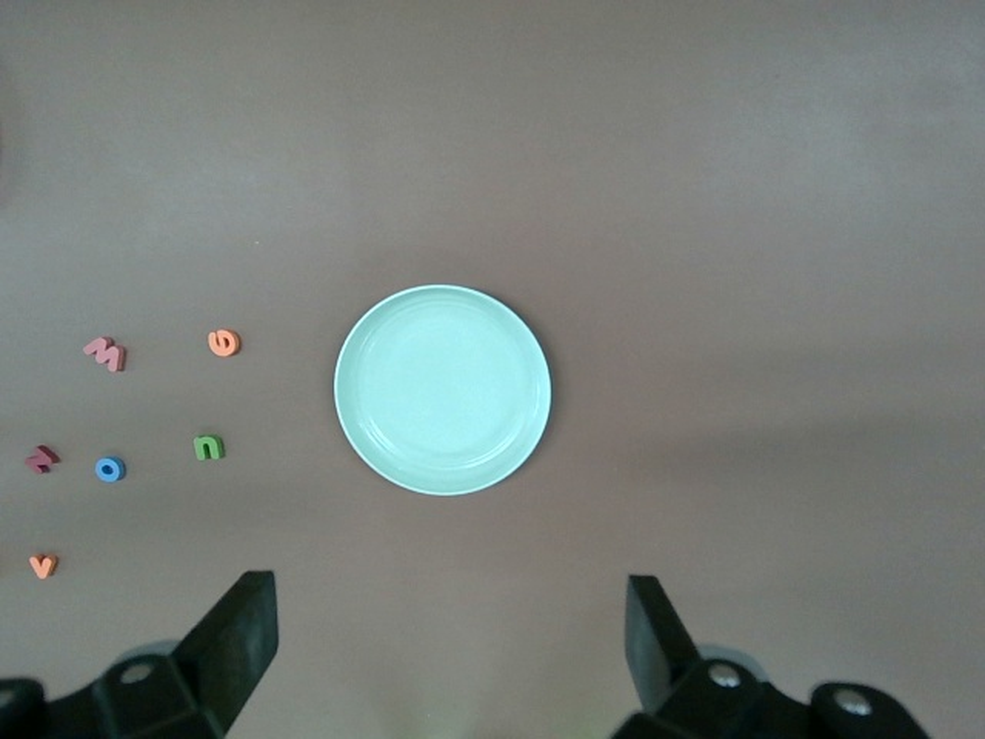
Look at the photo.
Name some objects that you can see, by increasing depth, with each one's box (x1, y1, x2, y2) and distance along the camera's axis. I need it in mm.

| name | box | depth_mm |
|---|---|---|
| turquoise plate | [334, 285, 551, 496] | 563 |
| orange letter | [208, 329, 240, 357] | 564 |
| blue letter | [95, 457, 126, 483] | 599 |
| orange letter | [29, 554, 58, 579] | 618 |

